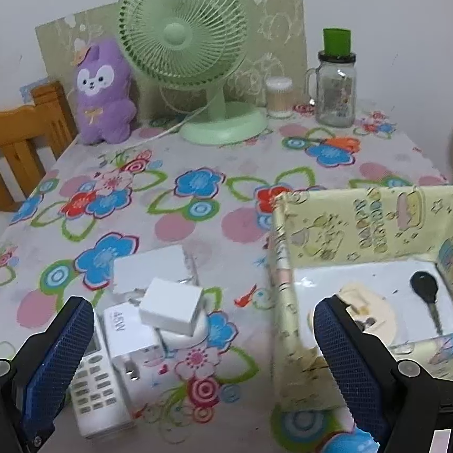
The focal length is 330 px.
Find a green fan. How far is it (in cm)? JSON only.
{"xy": [183, 26], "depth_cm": 41.1}
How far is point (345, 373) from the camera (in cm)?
8.2
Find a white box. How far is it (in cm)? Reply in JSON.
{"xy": [168, 304], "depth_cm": 26.1}
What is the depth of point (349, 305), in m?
0.262
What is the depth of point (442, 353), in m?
0.138
